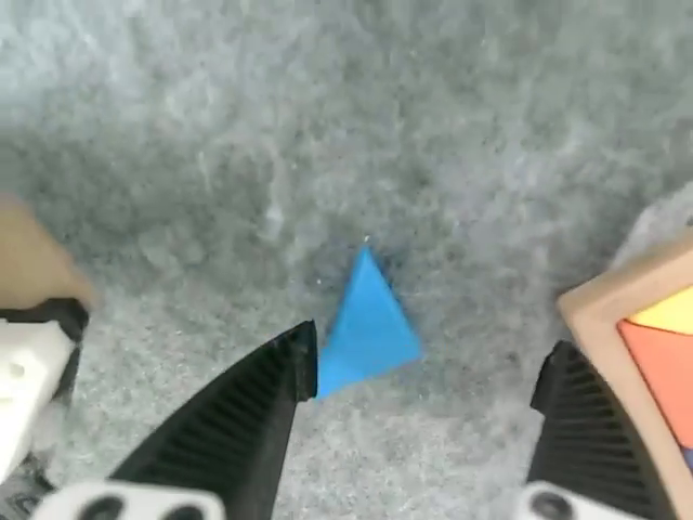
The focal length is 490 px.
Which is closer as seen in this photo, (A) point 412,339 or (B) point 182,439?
(B) point 182,439

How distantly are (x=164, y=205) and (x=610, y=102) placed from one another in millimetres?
119

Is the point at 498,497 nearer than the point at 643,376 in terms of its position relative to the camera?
No

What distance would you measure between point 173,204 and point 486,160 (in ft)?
0.281

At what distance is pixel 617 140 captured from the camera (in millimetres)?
125

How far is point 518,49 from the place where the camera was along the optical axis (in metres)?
0.120

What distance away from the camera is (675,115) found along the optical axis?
122 millimetres

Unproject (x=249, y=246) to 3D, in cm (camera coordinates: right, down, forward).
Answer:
(-2.6, -0.3, 14.1)

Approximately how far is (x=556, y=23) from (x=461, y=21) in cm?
2.2

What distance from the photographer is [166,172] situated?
0.442 ft

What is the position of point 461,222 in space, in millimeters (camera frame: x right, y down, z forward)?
(33, -9, 134)

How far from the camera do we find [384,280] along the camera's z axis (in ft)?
0.450

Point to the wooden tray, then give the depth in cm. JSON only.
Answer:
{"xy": [607, 308], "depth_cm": 13.4}

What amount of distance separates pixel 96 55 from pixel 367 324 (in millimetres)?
100

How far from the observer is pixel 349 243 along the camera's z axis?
0.138 m

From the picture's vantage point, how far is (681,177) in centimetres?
12.7

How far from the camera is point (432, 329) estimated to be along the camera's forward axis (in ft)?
0.479

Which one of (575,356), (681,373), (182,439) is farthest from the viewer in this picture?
(681,373)
